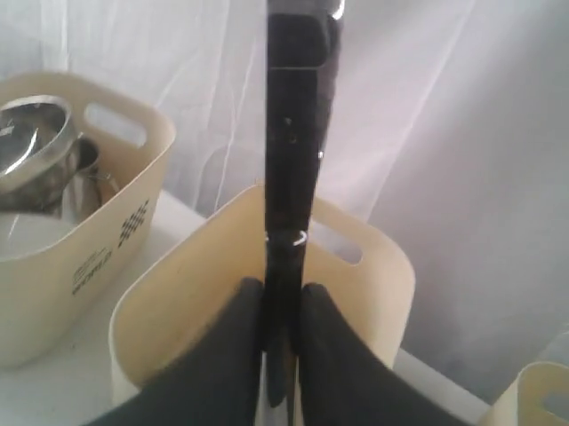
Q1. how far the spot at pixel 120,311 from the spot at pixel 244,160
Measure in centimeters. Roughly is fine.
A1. The distance is about 34 centimeters.

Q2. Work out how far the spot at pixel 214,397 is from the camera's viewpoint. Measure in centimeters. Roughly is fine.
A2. 6 centimeters, roughly.

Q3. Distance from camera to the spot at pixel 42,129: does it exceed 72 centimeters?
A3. No.

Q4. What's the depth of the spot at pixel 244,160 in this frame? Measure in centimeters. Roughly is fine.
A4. 61 centimeters or so.

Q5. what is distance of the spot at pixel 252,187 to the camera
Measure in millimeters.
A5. I'd say 427 millimeters.

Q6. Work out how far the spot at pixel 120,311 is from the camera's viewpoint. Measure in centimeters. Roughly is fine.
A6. The camera is 29 centimeters from the spot at pixel 120,311.

